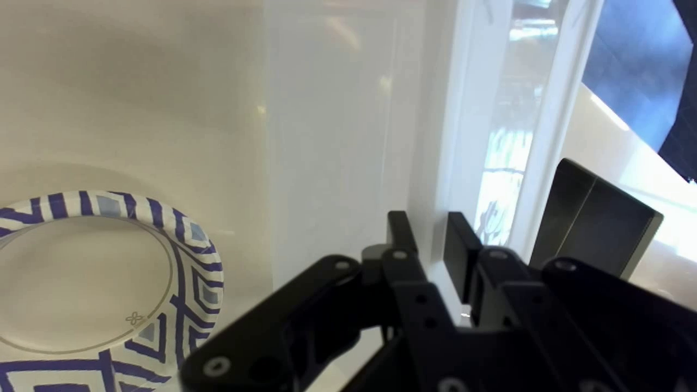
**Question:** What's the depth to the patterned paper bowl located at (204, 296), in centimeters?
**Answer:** Approximately 26.6 cm.

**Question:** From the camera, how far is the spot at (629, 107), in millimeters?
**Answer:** Maybe 2392 mm.

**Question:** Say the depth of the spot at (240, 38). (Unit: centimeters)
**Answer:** Maybe 24.5 cm.

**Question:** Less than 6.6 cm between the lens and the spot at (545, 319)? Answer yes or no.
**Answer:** No

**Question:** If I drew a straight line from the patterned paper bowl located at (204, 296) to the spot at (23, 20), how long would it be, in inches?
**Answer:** Somewhere around 7.0 in.

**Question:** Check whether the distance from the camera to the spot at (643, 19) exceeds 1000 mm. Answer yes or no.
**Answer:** Yes

